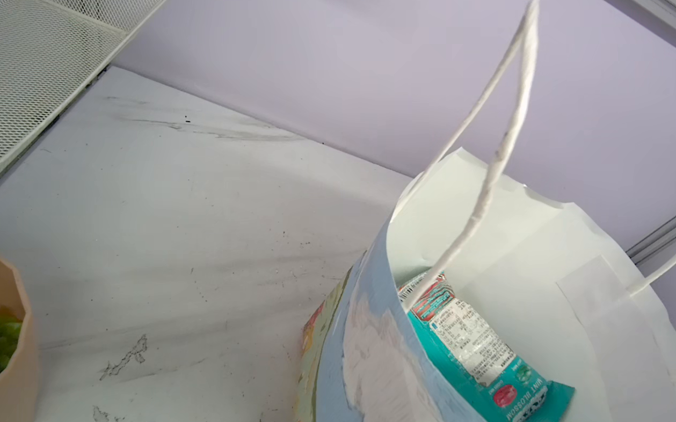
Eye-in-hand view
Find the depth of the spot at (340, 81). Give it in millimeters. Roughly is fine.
625mm
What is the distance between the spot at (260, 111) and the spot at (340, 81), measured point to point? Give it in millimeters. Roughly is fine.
152mm
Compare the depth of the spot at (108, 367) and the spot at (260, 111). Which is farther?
The spot at (260, 111)
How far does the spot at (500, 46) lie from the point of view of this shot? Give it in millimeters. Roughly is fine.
577mm
